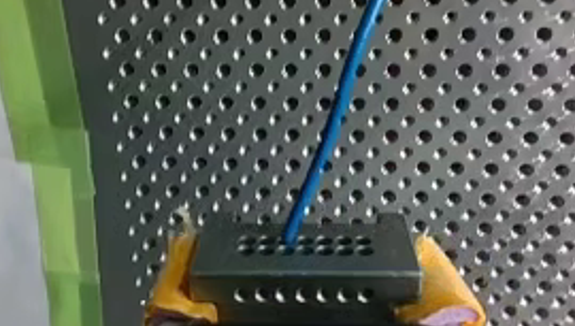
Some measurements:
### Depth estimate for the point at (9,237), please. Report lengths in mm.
454 millimetres

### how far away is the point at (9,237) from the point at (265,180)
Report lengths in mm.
191 millimetres

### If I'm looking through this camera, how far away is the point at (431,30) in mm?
363 millimetres

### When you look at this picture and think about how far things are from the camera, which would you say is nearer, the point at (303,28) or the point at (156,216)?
The point at (303,28)

